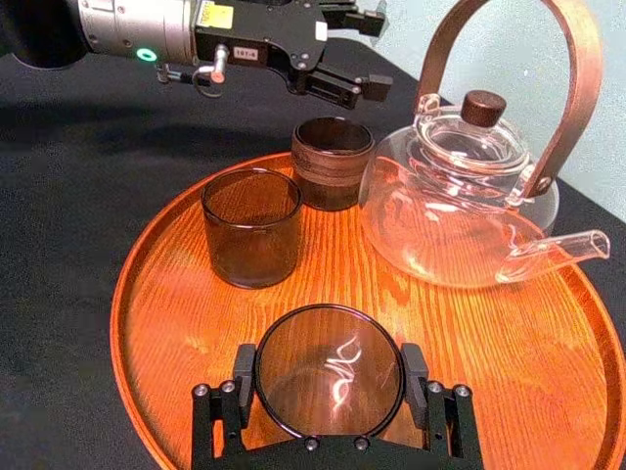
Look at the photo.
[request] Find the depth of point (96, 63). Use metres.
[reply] about 0.587 metres
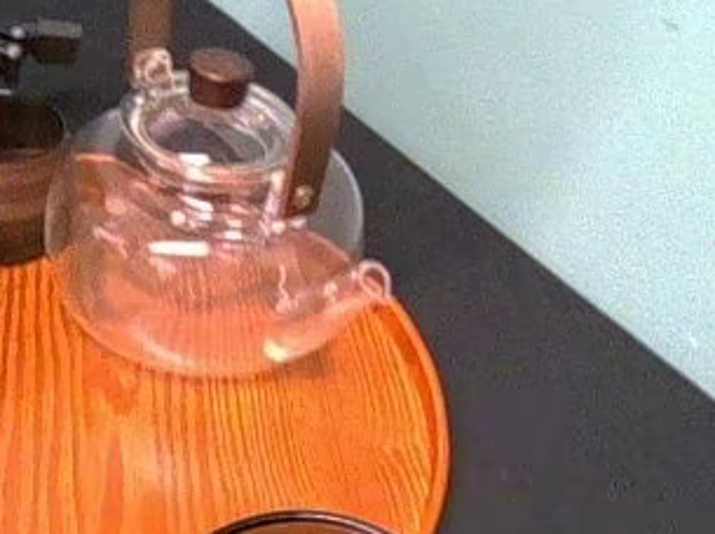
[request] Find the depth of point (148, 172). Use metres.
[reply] about 0.380 metres
